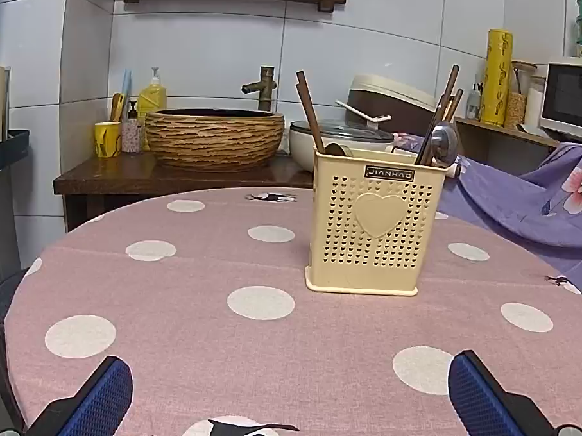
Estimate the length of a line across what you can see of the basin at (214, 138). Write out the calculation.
Actual size ≈ 35.4 cm
Edge pixels: (145, 139), (281, 141)
Size in pixels = √((281 − 145)² + (141 − 139)²) = 136 px
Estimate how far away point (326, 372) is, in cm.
31.4
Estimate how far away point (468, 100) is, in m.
1.36
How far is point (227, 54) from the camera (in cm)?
120.2
